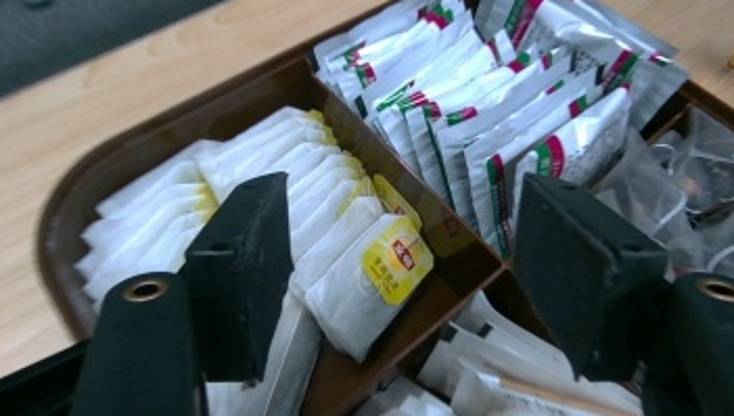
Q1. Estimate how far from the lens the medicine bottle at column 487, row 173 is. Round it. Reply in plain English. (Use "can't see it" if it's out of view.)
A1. can't see it

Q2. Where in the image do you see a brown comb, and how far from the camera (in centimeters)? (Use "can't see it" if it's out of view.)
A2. can't see it

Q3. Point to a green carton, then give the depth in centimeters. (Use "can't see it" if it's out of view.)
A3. can't see it

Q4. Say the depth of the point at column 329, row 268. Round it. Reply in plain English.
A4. From where the picture was taken, the point at column 329, row 268 is about 18 cm away.

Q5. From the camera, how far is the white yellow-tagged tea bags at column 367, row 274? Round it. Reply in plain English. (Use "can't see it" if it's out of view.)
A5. In this image, the depth of the white yellow-tagged tea bags at column 367, row 274 is roughly 18 cm.

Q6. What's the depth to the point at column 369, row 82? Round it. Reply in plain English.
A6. The camera is separated from the point at column 369, row 82 by 20 cm.

